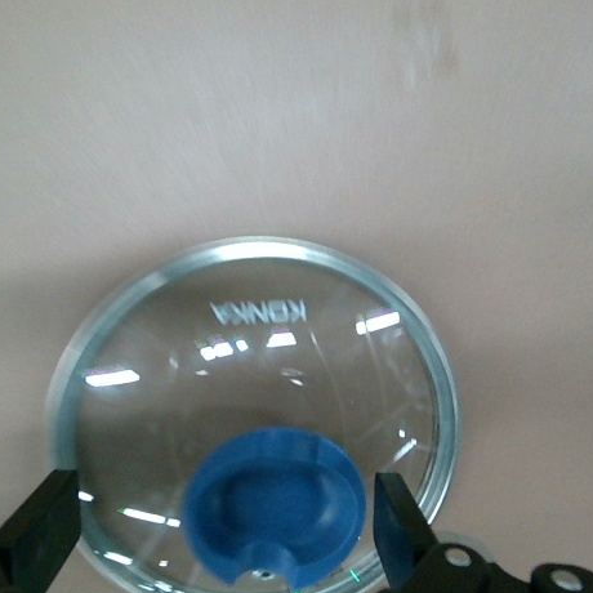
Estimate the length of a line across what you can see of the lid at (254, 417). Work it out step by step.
Physical span: about 17.4 cm
Edges: (52, 417), (456, 417)
Span in pixels = 456 - 52 = 404 px
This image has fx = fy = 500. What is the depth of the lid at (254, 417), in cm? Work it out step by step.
Depth = focal length * physical span / span in pixels = 500 * 17.4 / 404 = 21.5 cm
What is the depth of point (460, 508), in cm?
23.1
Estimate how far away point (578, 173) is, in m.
0.208
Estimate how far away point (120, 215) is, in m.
0.195
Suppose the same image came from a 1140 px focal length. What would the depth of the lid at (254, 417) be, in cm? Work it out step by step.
Depth = focal length * physical span / span in pixels = 1140 * 17.4 / 404 = 49.1 cm
